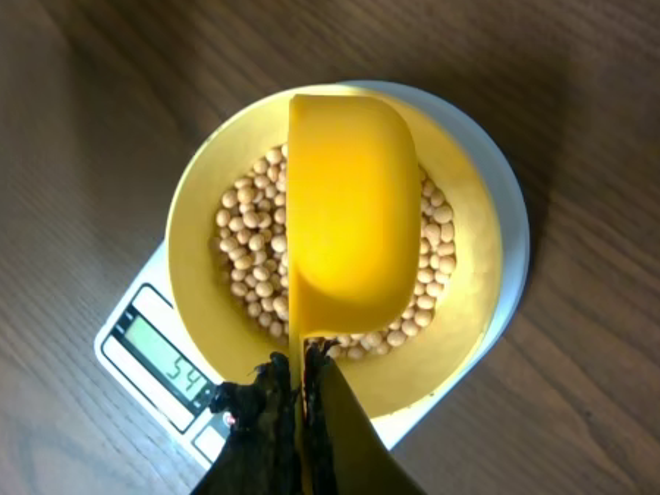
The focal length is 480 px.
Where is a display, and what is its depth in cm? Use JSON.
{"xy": [187, 378], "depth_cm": 25.4}
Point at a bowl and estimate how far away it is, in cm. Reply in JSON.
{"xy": [395, 378], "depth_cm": 17.7}
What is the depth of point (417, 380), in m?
0.168
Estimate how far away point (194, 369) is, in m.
0.250
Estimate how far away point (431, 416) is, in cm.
24.0
